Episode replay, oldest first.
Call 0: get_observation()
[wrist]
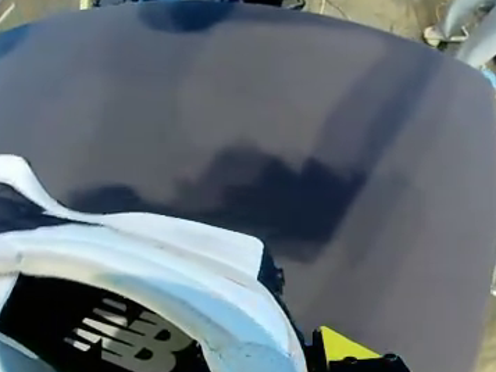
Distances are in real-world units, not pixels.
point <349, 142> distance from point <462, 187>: 8.9 in
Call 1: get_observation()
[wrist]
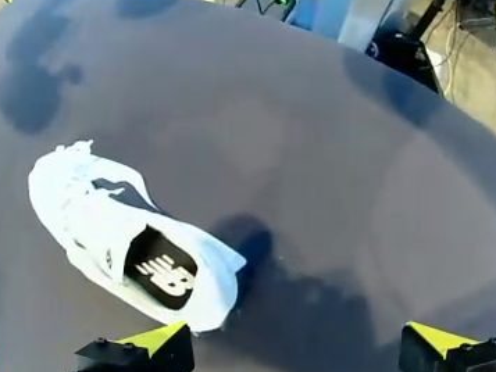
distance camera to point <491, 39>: 52.4 in
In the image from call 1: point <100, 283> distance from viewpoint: 8.5 in
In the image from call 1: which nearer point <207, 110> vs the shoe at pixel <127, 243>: The shoe at pixel <127, 243>
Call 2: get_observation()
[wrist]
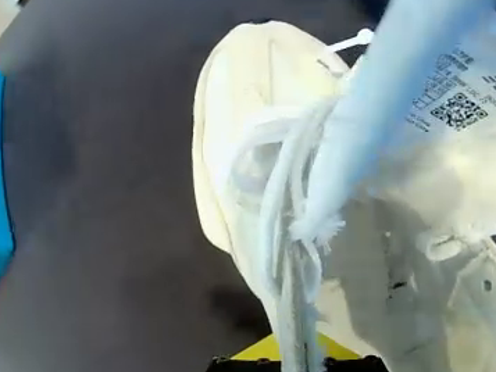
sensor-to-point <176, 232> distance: 8.0 in
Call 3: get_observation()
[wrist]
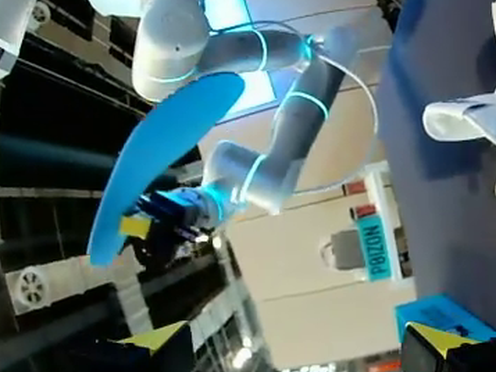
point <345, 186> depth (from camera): 80.9 in
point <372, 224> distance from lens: 64.6 in
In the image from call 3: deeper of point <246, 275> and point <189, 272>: Point <189, 272>
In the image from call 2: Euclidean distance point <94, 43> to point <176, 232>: 10.4 in
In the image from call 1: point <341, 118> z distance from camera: 13.2 in
